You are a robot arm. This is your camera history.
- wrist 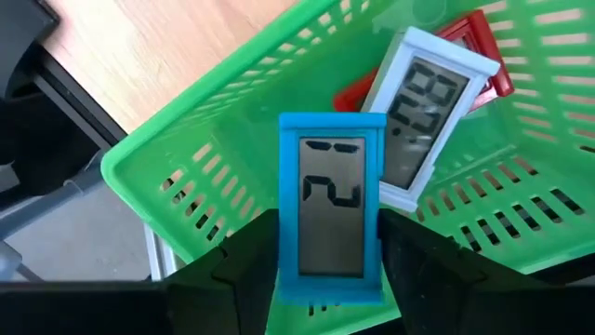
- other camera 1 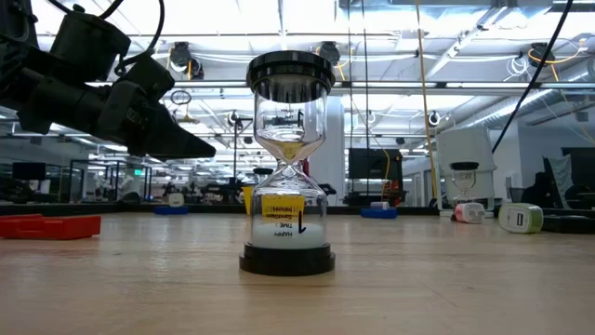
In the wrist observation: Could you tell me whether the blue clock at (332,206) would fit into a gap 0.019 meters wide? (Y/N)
N.
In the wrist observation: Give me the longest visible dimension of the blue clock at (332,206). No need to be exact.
About 0.06 meters.
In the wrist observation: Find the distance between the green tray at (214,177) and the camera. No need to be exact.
About 0.15 meters.
